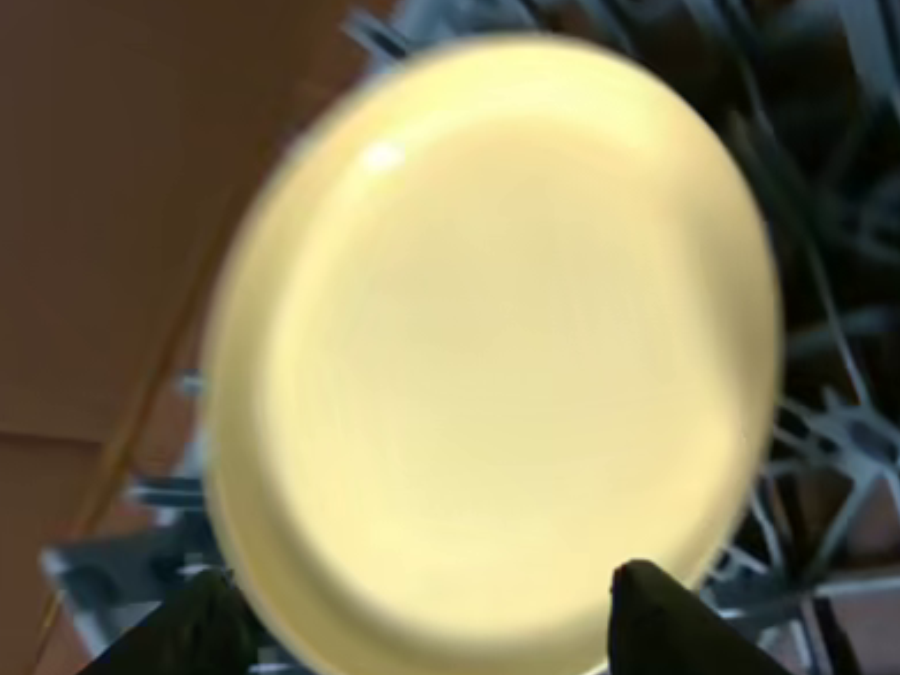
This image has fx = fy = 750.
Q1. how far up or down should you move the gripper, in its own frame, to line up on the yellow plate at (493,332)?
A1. down: 1.2 inches

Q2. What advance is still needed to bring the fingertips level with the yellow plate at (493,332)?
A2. ~5.6 inches

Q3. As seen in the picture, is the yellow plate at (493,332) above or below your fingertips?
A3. above

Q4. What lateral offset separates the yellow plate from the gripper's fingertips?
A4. right: 1.1 inches

